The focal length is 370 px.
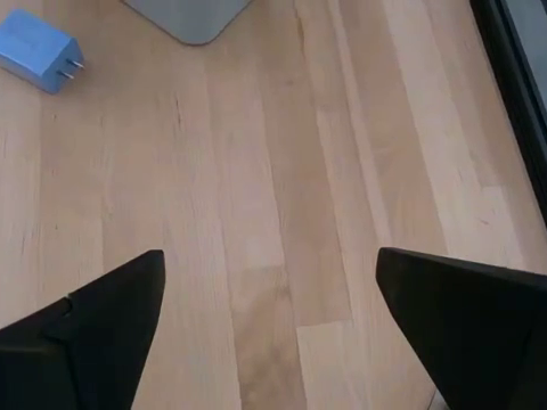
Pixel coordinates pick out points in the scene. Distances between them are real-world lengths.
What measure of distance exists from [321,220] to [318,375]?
119mm

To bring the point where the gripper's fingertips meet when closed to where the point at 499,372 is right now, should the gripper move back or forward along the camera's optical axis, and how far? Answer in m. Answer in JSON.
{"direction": "back", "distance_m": 0.041}

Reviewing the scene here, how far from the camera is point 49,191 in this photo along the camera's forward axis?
27.7cm

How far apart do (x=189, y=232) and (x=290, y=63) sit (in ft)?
0.60

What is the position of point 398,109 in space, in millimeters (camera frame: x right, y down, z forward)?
(115, -89, 356)

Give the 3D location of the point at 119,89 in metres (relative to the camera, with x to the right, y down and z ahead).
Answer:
(-0.134, -0.100, 0.310)

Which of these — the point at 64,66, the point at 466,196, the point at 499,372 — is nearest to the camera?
the point at 499,372

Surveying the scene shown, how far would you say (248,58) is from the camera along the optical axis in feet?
1.12

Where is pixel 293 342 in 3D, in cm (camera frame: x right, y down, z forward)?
(1.4, 10.4, 28.2)

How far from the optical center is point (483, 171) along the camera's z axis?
354mm

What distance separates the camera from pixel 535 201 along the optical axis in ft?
1.17

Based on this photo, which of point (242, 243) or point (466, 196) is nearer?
point (242, 243)

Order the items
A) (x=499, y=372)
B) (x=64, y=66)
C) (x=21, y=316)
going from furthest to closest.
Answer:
1. (x=64, y=66)
2. (x=21, y=316)
3. (x=499, y=372)

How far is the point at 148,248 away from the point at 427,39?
338 mm

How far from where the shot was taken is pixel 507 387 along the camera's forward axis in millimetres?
67

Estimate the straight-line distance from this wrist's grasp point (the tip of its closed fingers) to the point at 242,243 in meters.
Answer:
0.19

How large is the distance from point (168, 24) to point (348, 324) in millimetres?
303

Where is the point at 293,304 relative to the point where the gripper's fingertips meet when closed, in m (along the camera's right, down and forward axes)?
(0.014, 0.059, 0.180)

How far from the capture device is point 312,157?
0.33 meters

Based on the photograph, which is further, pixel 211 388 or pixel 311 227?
pixel 311 227

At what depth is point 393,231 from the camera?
0.32 metres

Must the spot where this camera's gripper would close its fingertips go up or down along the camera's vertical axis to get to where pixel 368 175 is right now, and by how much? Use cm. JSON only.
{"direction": "up", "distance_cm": 4.4}

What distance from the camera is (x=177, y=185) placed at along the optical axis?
298 mm

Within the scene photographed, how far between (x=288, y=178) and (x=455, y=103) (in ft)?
0.61

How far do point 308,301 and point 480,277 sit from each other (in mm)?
223

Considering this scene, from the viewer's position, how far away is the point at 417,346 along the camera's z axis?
9.3 centimetres

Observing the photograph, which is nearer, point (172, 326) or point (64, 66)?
point (172, 326)
